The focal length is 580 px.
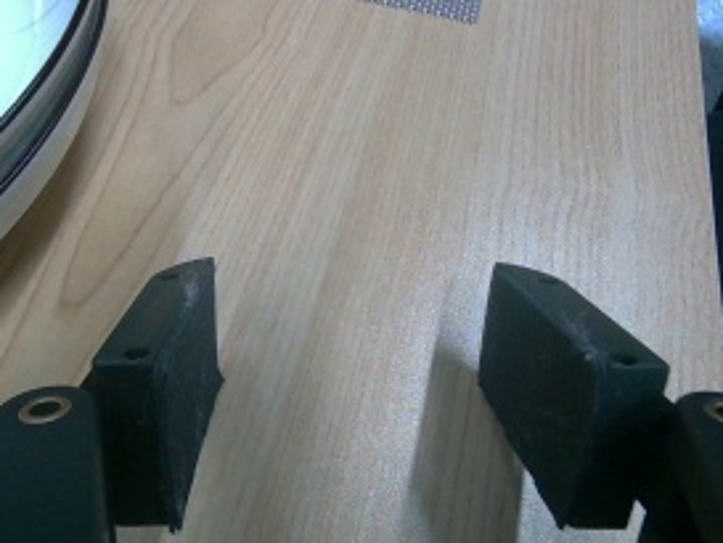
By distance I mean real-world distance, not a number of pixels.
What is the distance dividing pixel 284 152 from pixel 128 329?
2.85 inches

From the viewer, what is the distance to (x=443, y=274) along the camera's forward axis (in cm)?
12.2

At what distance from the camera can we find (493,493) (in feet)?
0.33

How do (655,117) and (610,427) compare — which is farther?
(655,117)

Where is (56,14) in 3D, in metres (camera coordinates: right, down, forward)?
(-0.066, -0.056, 0.118)

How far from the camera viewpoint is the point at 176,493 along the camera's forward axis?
2.74 inches

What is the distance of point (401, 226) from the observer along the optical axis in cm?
12.6

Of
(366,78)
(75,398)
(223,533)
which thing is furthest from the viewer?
(366,78)

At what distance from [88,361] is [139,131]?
2.32 inches

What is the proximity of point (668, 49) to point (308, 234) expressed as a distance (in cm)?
11.7

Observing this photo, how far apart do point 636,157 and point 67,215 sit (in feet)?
0.43

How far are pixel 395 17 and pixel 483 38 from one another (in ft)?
0.08

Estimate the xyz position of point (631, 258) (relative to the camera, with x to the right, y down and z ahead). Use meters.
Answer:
(0.057, -0.003, 0.129)

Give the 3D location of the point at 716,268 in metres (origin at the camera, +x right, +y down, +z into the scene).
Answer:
(0.075, 0.000, 0.131)

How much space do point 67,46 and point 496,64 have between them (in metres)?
0.11

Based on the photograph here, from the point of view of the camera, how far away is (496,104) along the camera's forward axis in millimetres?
149

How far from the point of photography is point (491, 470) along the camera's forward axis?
0.10m

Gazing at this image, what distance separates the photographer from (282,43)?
0.15m

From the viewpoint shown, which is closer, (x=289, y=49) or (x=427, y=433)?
(x=427, y=433)

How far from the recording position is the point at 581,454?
0.07 m

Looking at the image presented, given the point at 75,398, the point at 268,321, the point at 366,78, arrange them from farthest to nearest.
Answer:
the point at 366,78 > the point at 268,321 > the point at 75,398

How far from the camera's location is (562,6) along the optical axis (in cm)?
17.3

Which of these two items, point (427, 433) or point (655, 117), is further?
point (655, 117)
